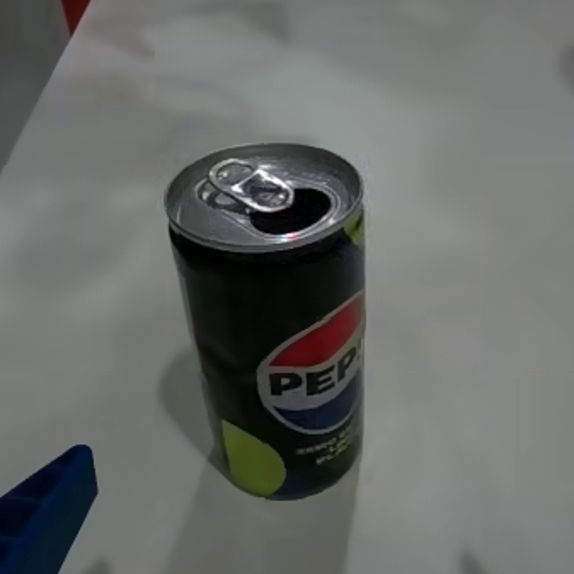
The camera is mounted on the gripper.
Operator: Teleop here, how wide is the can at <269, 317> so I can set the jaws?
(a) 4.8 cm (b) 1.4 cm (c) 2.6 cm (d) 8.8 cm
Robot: (a)
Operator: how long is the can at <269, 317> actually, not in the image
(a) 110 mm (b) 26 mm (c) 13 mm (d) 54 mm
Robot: (a)
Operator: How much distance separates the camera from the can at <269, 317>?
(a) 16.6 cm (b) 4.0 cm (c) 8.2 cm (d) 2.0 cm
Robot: (a)
